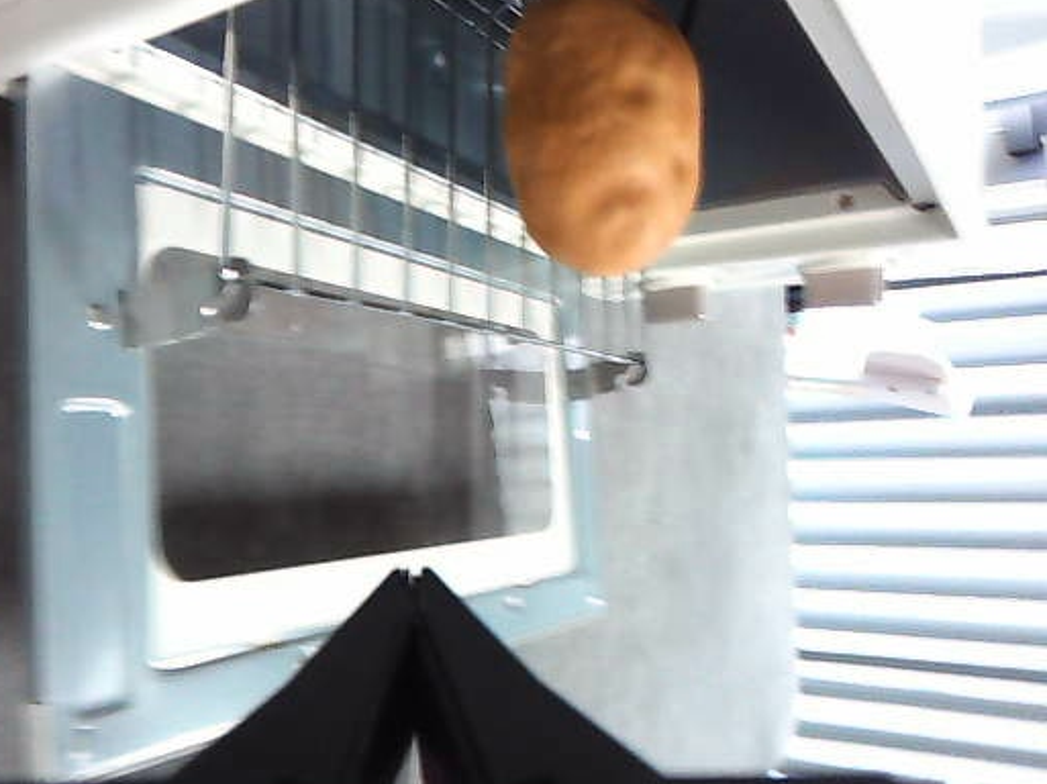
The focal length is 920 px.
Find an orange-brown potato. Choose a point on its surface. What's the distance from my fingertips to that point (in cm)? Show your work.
Where the fingertips would meet: pixel (418, 634), depth ≈ 12.3 cm
Orange-brown potato: pixel (605, 121), depth ≈ 26.2 cm
Ahead = object depth - fingertip depth = 26.2 - 12.3 = 13.9 cm
Right of the fingertips ≈ 5.4 cm
Down from the fingertips ≈ -11.1 cm
Total distance = sqrt(ahead^2 + right^2 + down^2) = sqrt(13.9^2 + 5.4^2 + (-11.1)^2) = 18.6 cm
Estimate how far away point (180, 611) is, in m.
0.229
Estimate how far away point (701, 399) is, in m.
0.706
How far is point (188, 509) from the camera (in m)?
0.297
